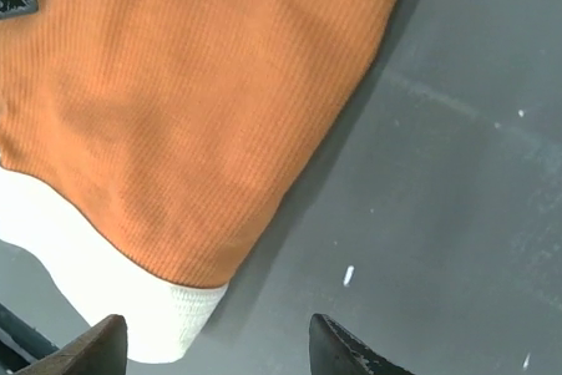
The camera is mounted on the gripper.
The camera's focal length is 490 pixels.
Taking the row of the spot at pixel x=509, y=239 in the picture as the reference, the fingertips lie below it.
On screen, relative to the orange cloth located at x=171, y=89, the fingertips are lower.
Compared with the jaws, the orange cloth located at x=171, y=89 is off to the left.
